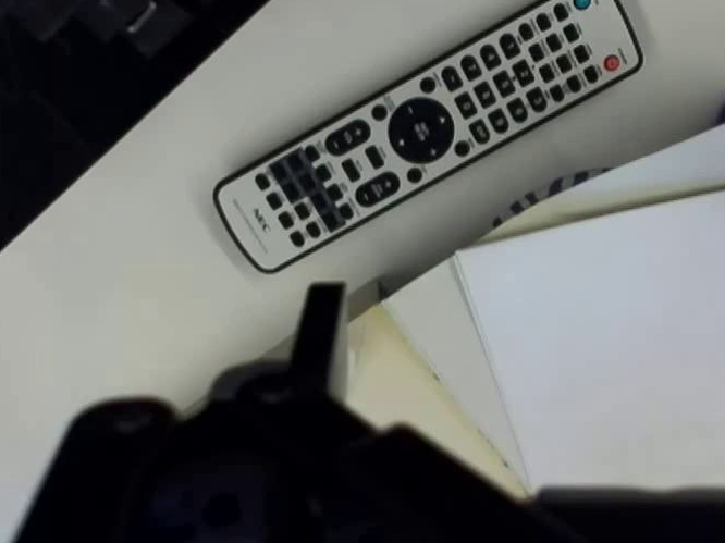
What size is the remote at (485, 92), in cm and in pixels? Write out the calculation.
Actual size ≈ 21.1 cm
Edges: (232, 236), (625, 13)
Apparent size = √((625 - 232)² + (236 - 13)²) = 452 px
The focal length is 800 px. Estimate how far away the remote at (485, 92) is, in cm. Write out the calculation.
Distance from the camera = focal length · actual size / apparent size = 800 · 21.1 / 452 = 37.3 cm
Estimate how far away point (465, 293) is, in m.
0.351
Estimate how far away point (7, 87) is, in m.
1.015
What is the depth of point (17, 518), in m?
0.420
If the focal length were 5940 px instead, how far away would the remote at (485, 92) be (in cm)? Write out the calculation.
Distance from the camera = focal length · actual size / apparent size = 5940 · 21.1 / 452 = 277.3 cm
